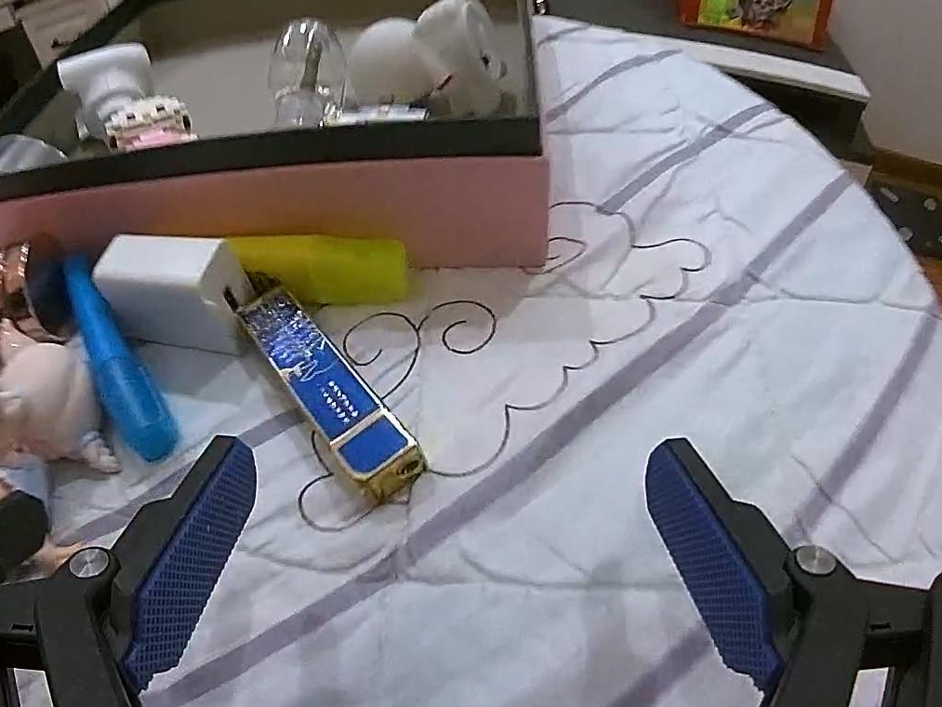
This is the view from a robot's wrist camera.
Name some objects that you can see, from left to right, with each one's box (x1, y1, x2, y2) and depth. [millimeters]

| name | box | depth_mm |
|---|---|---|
| blue marker | [63, 254, 179, 462] | 157 |
| white rectangular box | [93, 235, 254, 354] | 165 |
| yellow tube | [227, 235, 407, 305] | 185 |
| clear glass light bulb | [269, 19, 347, 127] | 248 |

